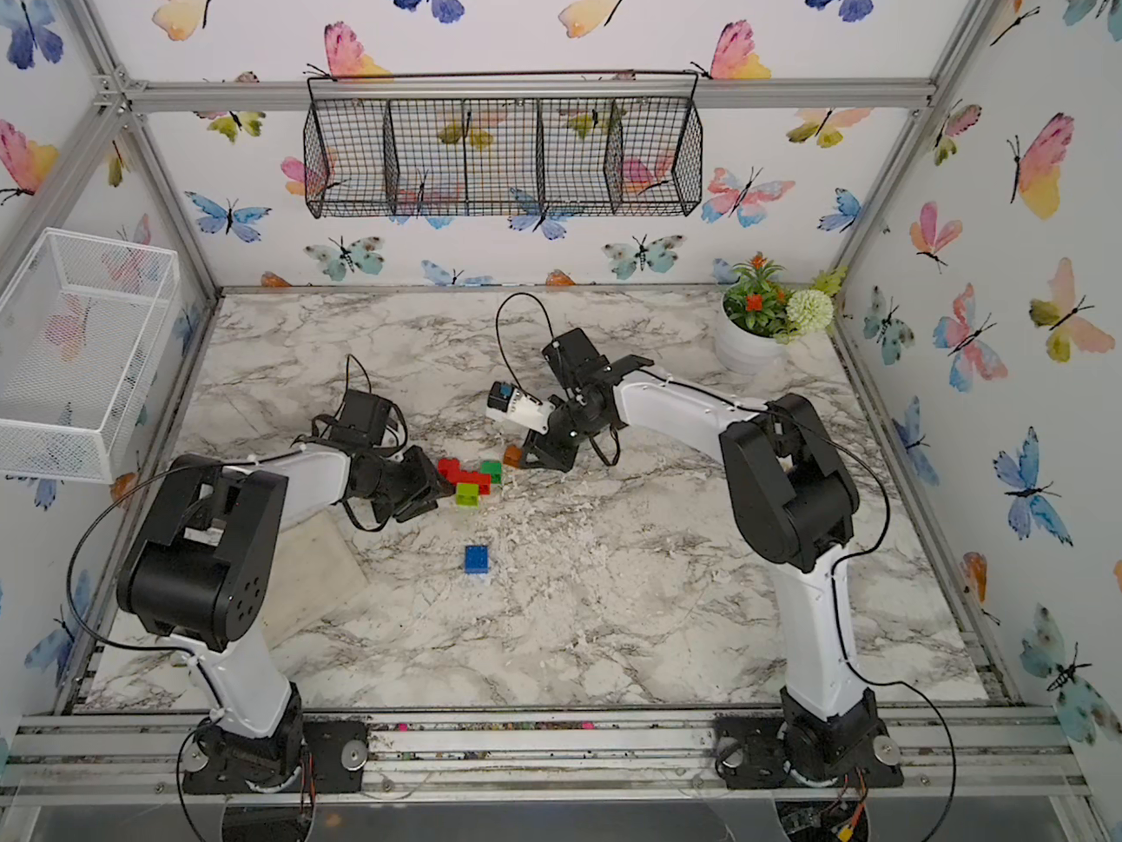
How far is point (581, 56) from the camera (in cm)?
92.7
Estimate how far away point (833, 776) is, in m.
0.688
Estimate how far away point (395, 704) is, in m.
0.797
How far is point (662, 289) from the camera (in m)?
1.251
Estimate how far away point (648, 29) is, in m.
0.909
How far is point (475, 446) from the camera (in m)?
1.024
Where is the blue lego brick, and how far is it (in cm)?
(478, 557), 89.1 cm
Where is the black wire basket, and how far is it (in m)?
(418, 142), 0.992 m
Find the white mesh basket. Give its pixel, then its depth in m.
(69, 356), 0.885 m
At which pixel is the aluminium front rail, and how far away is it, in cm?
(43, 759), 76.4 cm
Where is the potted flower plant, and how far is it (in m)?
(757, 319), 1.007 m
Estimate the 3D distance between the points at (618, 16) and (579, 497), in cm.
68.1
